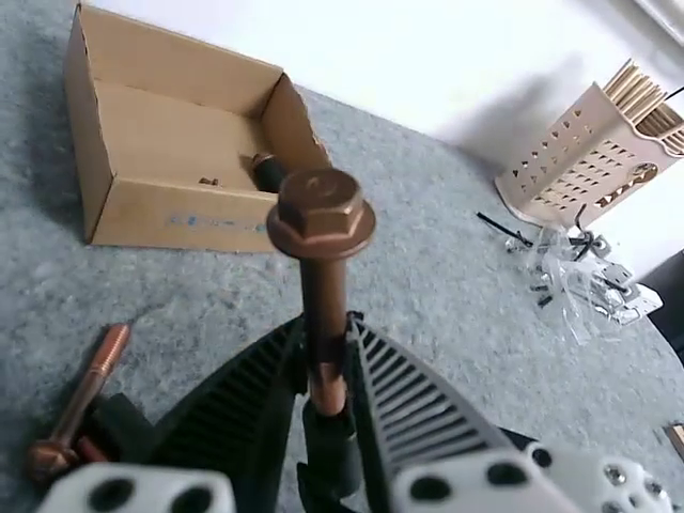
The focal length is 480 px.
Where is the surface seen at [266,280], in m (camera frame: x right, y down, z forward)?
(-0.048, 0.015, 0.304)

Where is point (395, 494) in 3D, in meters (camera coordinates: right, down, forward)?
(0.008, 0.035, 0.072)

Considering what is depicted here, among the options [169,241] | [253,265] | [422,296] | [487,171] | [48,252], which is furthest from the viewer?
[487,171]

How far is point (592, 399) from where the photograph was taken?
0.426 metres

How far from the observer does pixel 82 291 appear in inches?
9.24

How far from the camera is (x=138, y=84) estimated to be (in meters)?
0.345

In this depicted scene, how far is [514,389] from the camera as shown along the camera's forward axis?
0.373 m

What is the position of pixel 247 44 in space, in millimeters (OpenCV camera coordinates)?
(-88, -198, 448)

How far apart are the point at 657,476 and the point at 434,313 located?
244 millimetres

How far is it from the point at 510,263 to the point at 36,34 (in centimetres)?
45.5

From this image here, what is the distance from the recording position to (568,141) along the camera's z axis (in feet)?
1.850

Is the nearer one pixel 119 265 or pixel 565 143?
pixel 119 265

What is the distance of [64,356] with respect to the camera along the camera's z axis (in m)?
0.212

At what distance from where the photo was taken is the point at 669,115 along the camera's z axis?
57.1 centimetres

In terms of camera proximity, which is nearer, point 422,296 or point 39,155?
point 39,155

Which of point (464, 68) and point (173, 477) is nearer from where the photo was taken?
point (173, 477)

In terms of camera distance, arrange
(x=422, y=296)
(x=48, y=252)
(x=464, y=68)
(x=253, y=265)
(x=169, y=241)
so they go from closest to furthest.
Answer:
1. (x=48, y=252)
2. (x=169, y=241)
3. (x=253, y=265)
4. (x=422, y=296)
5. (x=464, y=68)

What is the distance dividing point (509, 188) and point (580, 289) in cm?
16.0

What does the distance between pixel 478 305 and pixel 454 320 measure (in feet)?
0.145

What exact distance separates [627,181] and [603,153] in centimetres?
8.1

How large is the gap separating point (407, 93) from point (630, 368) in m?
0.379

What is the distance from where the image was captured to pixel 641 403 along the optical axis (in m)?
0.472

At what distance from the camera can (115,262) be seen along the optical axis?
0.835 ft
